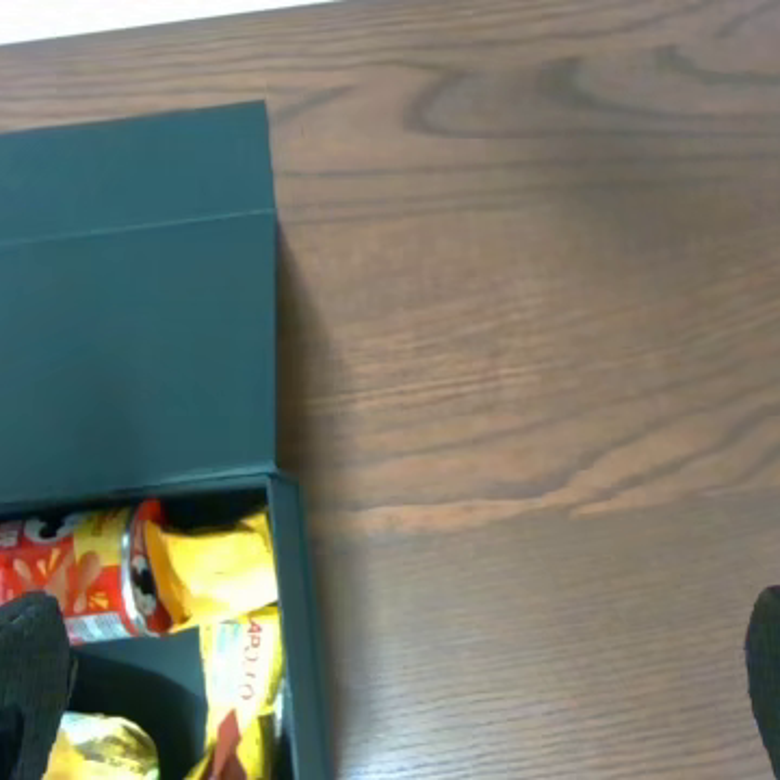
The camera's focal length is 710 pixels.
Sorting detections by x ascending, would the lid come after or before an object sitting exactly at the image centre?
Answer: Before.
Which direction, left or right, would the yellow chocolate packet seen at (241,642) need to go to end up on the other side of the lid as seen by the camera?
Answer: Left.
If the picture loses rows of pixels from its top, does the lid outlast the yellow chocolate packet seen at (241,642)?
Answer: No.
